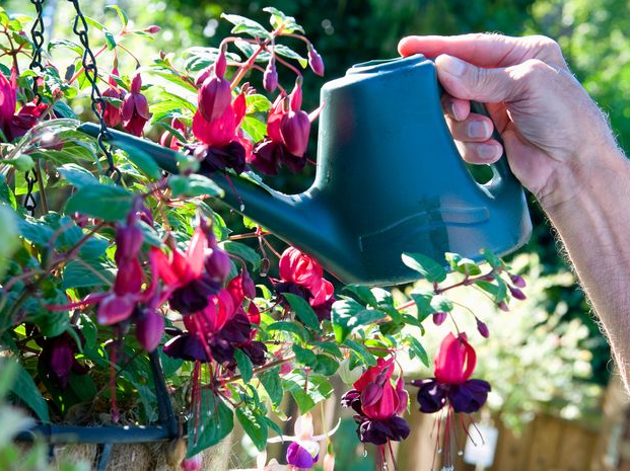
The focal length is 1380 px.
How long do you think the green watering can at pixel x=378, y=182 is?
36.0 centimeters.
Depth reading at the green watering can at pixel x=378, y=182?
110.0 centimeters.
